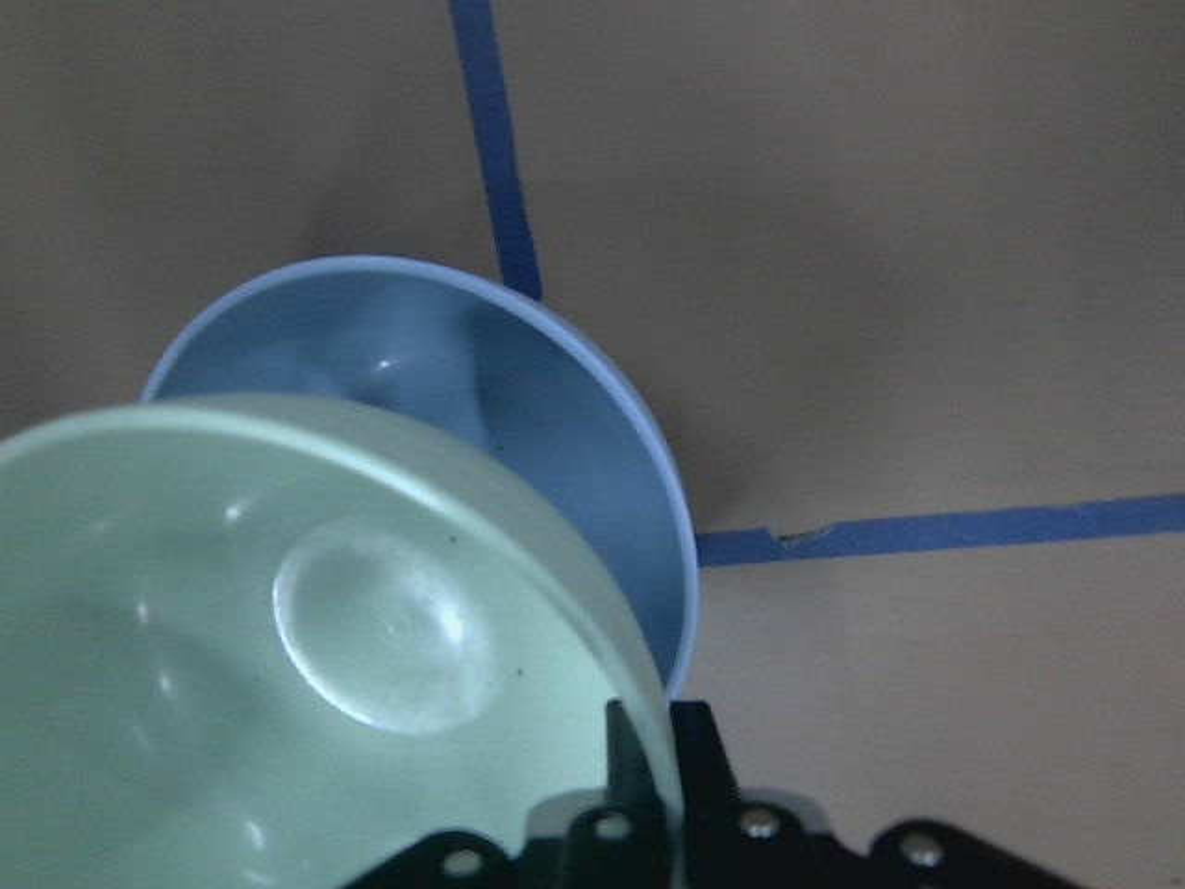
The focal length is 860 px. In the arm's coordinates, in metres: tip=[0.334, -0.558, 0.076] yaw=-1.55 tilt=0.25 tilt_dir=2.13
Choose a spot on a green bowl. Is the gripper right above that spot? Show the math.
Green bowl: pixel (306, 639)
Going straight down, the gripper lands at: (703, 585)
Gap right in the image ≈ -0.085 m
Gap up in the image ≈ 0.006 m, ignoring height (the point only appears below the landing spot because of the viewpoint)
Image right, in the arm's axes = (cos(yaw), sin(yaw)) = (cos(-1.55), sin(-1.55)) = (0.021, -1.000)
Image up, in the arm's axes = (-sin(yaw), cos(yaw)) = (1.000, 0.021)
Move = gap right · image right + gap up · image up = -0.085 · (0.021, -1.000) + 0.006 · (1.000, 0.021) = (0.004, 0.085) m
Target = tip + move = (0.334, -0.558) + (0.004, 0.085) = (0.338, -0.473) m
Length of the move = √(0.004² + 0.085²) = 0.085 m
Lined up (within 0.02 m)? 0.085 ≥ 0.02, so no
